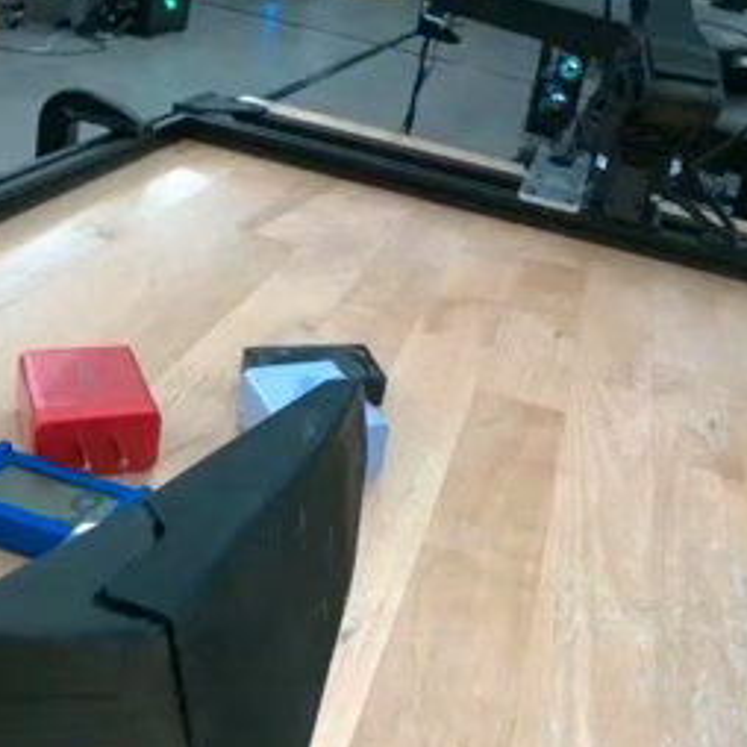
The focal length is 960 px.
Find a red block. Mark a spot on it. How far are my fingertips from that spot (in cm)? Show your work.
Where the fingertips would meet: pixel (590, 410), depth ≈ 11.0 cm
Red block: pixel (86, 398), depth ≈ 37.0 cm
Ahead = object depth − fingertip depth = 37.0 − 11.0 = 26.0 cm
Right of the fingertips ≈ -17.2 cm
Down from the fingertips ≈ 4.1 cm
Distance = √(ahead² + right² + down²) = √(26.0² + (-17.2)² + 4.1²) = 31.4 cm
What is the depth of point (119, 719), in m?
0.053
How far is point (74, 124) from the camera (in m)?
0.720
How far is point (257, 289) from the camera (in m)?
0.553
